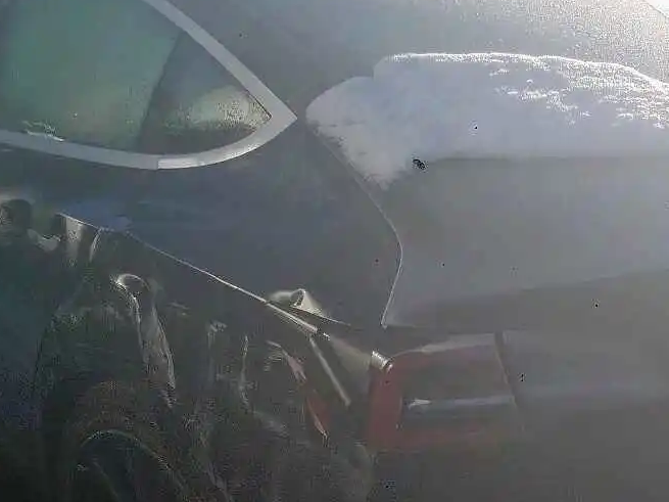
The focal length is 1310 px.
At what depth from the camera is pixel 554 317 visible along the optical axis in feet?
6.42

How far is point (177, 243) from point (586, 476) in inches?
35.1

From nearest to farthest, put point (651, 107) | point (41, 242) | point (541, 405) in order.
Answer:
point (541, 405)
point (651, 107)
point (41, 242)

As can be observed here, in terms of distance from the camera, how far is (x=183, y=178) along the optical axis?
8.65 feet

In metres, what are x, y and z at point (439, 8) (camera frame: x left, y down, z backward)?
(-0.22, -0.50, -2.76)

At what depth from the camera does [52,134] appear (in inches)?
124

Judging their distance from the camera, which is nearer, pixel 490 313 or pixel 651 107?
pixel 490 313

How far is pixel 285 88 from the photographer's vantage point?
255 cm

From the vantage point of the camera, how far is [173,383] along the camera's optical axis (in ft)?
7.76

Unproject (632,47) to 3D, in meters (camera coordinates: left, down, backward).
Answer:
(-0.62, -0.42, -2.70)

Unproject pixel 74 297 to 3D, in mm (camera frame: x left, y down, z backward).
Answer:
(508, 94, -2681)

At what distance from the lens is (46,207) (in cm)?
289

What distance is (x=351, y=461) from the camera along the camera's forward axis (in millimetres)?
1981

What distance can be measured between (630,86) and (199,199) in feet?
2.75

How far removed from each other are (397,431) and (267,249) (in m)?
0.49

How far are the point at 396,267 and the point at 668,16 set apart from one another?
3.97 ft

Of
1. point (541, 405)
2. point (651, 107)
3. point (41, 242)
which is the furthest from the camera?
point (41, 242)

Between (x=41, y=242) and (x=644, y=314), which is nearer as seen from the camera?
(x=644, y=314)

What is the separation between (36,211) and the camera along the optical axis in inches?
115

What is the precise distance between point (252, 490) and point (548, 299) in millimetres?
607

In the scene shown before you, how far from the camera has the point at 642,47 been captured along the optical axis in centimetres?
271

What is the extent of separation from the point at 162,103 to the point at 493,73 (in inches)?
30.4
